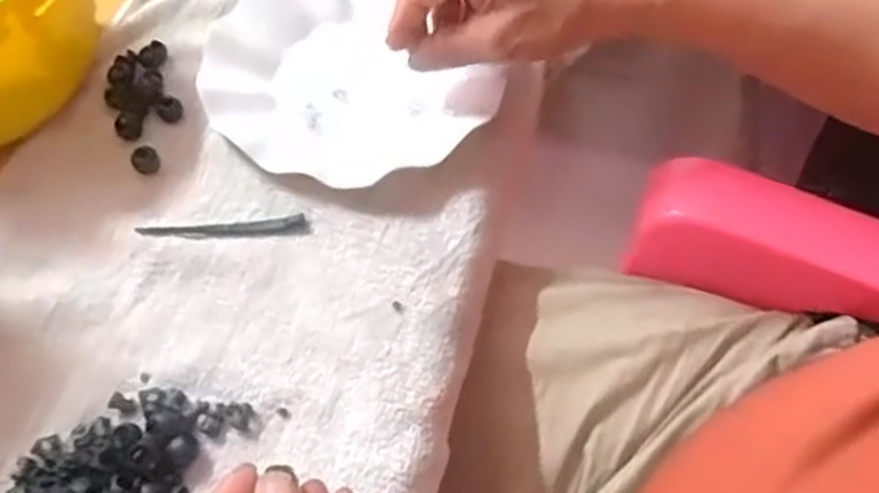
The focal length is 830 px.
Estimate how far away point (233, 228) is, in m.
0.459
